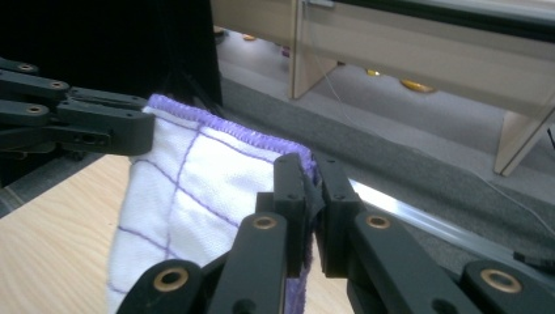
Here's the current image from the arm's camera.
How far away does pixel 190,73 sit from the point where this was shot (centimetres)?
146.6
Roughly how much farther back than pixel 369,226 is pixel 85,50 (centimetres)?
103.6
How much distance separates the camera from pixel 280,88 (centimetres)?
186.7
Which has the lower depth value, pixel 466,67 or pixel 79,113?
pixel 79,113
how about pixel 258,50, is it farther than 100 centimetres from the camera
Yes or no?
yes
